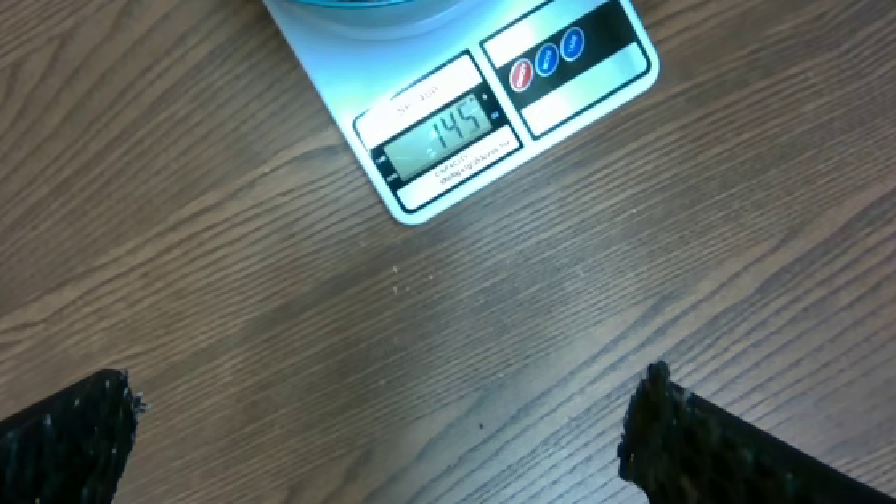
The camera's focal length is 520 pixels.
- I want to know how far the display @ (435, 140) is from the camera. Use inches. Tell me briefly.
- From the lens, the display @ (435, 140) is about 10.2 in away.
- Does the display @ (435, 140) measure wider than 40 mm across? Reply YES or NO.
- NO
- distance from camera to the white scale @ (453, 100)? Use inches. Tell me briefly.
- From the lens, the white scale @ (453, 100) is about 10.1 in away.
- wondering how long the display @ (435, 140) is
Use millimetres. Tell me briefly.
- From one end to the other, the display @ (435, 140) is roughly 52 mm.
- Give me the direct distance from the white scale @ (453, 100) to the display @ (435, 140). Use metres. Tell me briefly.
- The straight-line distance between the white scale @ (453, 100) and the display @ (435, 140) is 0.021 m.
